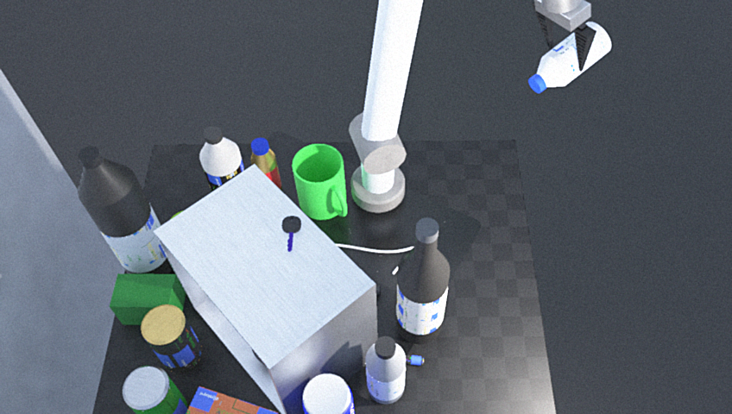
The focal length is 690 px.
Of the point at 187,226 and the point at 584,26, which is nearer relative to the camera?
the point at 187,226

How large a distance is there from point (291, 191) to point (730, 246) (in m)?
1.316

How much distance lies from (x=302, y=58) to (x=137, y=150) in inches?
25.16

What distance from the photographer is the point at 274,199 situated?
1.011m

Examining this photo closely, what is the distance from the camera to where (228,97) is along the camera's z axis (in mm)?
2297

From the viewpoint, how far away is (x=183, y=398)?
107.3 cm

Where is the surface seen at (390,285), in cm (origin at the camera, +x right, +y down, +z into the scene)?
(4.3, 13.6, 120.4)

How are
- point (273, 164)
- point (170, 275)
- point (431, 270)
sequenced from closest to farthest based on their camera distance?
point (431, 270) → point (170, 275) → point (273, 164)

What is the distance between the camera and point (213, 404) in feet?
3.335

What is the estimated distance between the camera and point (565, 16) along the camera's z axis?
1.052 meters

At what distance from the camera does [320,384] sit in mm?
965

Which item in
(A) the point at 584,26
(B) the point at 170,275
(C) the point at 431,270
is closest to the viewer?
(C) the point at 431,270

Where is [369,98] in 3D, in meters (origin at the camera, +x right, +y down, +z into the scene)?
(0.005, -0.171, 1.092)

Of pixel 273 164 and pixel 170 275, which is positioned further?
pixel 273 164

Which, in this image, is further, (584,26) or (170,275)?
(170,275)

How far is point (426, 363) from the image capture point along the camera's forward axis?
1123 mm

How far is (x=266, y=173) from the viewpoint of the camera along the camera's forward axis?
4.091 ft

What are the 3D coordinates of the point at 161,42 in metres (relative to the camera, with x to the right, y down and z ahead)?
(-0.724, -0.583, 2.456)

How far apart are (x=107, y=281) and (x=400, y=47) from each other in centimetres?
107.7

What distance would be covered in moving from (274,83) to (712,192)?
140.8 centimetres

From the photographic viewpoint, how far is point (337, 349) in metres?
0.988

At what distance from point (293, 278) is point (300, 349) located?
0.099m

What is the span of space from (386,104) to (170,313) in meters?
0.461
